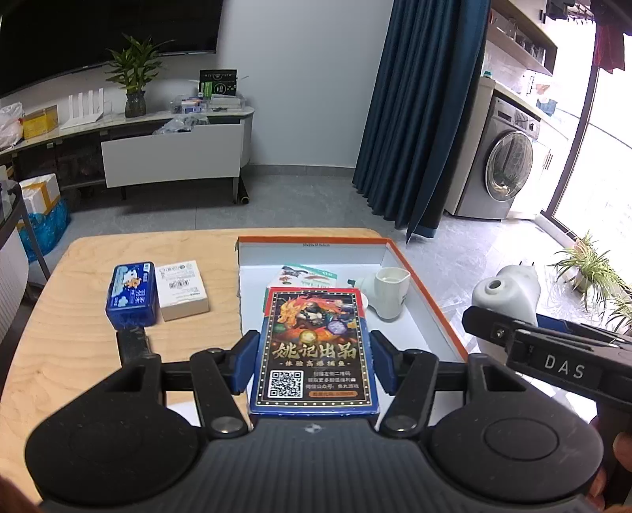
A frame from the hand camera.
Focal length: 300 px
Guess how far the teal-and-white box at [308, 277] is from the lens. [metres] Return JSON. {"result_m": 0.345}
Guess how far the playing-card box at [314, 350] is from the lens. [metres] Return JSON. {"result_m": 0.137}
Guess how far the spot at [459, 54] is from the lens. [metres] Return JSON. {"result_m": 0.829}
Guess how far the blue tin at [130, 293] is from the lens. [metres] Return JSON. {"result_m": 0.297}
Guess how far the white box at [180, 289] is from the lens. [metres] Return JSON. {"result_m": 0.326}
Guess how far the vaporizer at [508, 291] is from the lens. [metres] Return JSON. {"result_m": 0.158}
